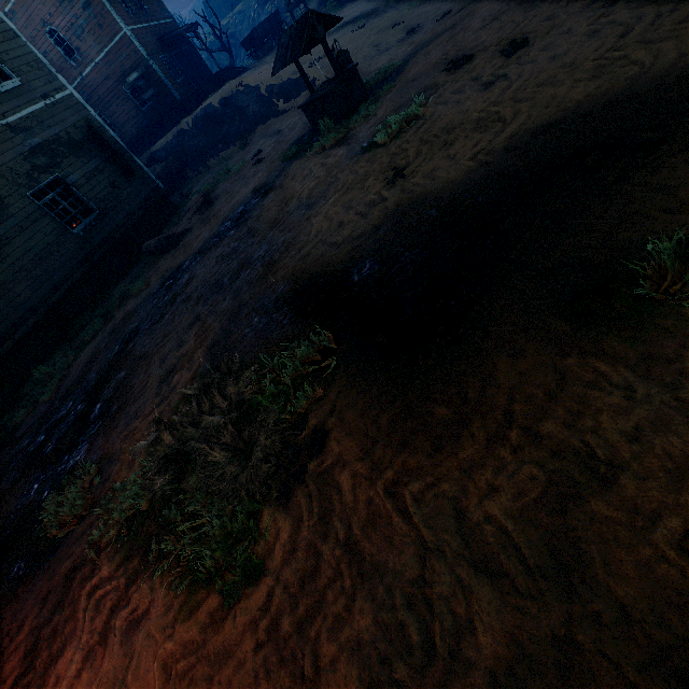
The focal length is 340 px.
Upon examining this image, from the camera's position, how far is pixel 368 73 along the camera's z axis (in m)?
12.5

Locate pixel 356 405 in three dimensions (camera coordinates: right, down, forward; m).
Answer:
(0.10, 0.51, 2.87)

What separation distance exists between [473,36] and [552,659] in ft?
35.7

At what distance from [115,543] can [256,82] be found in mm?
20975

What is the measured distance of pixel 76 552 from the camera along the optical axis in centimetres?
369

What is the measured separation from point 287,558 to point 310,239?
14.4ft

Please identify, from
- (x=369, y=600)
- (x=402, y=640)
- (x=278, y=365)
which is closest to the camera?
(x=402, y=640)

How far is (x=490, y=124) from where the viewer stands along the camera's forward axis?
476cm

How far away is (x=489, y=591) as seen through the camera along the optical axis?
170 cm

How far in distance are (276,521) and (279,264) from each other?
3.88 m

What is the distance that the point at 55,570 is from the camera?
3719 mm

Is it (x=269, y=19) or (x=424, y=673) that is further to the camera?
(x=269, y=19)

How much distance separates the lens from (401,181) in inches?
201

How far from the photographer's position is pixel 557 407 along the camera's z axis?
2.04 metres

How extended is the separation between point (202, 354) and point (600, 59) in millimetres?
6482

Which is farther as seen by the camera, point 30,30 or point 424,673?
point 30,30

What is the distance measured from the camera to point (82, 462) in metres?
4.96

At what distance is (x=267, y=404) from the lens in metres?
3.29

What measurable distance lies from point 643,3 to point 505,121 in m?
2.52

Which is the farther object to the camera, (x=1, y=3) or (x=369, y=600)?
(x=1, y=3)

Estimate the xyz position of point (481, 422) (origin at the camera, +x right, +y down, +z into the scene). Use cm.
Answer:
(88, 50, 221)

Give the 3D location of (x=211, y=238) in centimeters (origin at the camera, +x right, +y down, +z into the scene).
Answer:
(-357, -284, 924)

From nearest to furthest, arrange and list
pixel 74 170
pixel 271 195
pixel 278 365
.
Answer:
pixel 278 365 < pixel 271 195 < pixel 74 170
